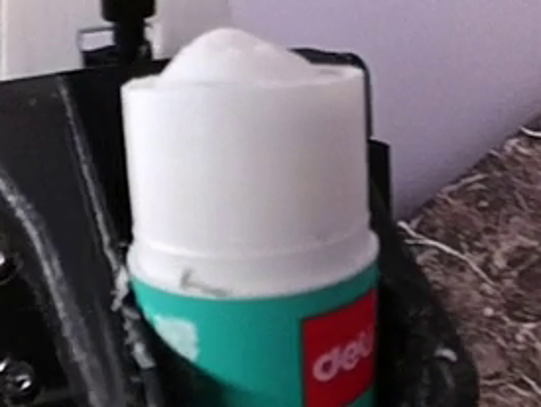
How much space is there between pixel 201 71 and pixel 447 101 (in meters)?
0.66

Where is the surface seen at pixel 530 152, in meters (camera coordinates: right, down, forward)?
(0.250, -0.053, 0.620)

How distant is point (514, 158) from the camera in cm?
62.9

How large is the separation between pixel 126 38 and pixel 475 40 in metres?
0.60

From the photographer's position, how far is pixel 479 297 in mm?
520

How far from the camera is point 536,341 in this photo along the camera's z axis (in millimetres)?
449

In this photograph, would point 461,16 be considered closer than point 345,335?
No

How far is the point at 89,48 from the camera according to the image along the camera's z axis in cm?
13.4

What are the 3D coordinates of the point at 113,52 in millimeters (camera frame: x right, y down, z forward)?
(-32, -31, 134)

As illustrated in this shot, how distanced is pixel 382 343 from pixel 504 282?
1.591ft

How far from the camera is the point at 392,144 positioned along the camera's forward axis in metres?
0.69

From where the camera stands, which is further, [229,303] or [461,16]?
[461,16]

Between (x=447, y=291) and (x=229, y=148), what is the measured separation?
0.52 metres

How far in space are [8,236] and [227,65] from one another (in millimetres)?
42

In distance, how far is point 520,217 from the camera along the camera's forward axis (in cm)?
55.9

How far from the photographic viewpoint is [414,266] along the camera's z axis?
0.229 feet

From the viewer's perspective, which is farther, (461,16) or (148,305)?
(461,16)

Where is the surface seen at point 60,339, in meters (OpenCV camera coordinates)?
(-0.021, 0.013, 0.063)

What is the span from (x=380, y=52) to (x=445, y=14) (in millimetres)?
80

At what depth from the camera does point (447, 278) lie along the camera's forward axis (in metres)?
0.56

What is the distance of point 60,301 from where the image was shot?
6.3cm
